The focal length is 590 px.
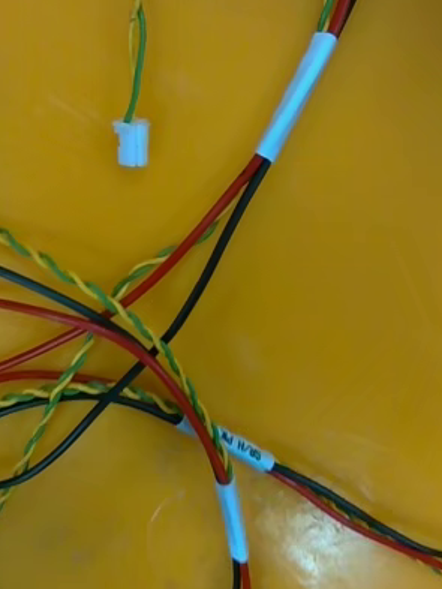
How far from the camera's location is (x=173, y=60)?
11.1 cm

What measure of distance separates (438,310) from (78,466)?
0.09 metres

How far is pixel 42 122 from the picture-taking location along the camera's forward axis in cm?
11.1

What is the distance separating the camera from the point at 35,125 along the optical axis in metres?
0.11

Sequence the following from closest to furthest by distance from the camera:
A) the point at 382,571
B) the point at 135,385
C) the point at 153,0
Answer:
the point at 153,0 → the point at 135,385 → the point at 382,571

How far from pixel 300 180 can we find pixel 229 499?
72 mm

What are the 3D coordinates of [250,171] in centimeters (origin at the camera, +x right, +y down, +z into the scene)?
(0.6, -2.3, 11.6)

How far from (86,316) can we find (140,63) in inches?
1.93

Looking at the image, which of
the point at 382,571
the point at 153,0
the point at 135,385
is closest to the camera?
the point at 153,0

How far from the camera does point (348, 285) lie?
0.13m

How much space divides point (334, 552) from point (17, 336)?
0.10m

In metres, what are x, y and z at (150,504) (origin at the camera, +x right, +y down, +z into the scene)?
(-0.017, 0.051, 0.139)

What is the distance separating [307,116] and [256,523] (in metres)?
0.10

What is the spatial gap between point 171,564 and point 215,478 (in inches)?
1.08

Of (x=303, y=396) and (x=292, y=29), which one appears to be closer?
(x=292, y=29)

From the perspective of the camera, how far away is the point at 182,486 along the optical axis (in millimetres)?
138

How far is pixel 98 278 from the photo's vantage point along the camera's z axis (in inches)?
4.78

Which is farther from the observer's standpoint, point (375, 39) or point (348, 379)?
point (348, 379)

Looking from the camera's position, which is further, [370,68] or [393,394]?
[393,394]

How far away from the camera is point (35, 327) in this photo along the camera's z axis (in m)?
0.12

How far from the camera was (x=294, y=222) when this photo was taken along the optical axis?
0.12 meters

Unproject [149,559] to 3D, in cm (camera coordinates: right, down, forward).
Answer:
(-1.8, 6.7, 14.4)

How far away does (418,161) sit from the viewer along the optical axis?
0.402ft
